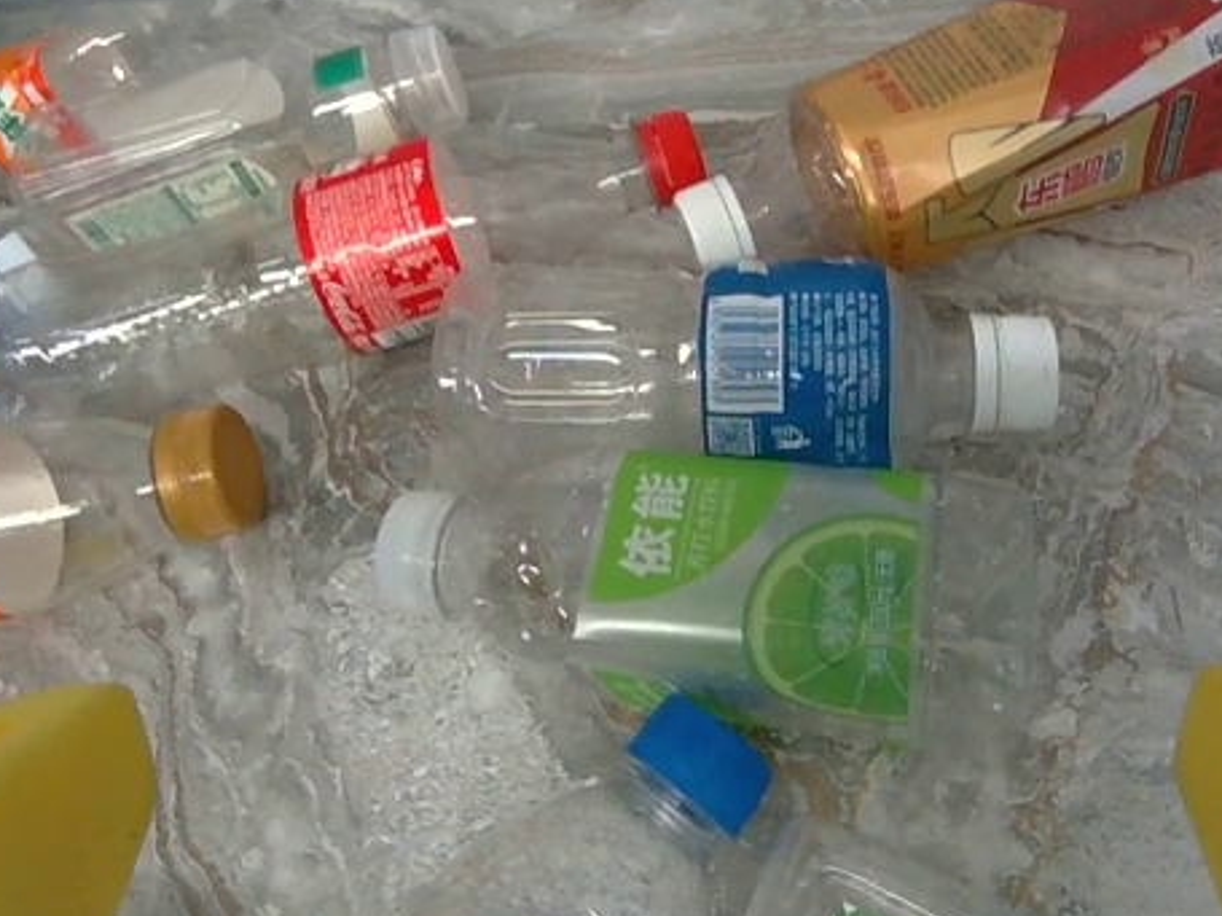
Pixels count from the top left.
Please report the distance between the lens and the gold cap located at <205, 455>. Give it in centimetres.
30.1
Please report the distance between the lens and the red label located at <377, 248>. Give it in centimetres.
31.8
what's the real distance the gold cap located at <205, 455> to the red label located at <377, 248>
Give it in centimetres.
7.8
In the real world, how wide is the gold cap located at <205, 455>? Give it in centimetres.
3.4
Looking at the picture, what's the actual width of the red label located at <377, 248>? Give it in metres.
0.044
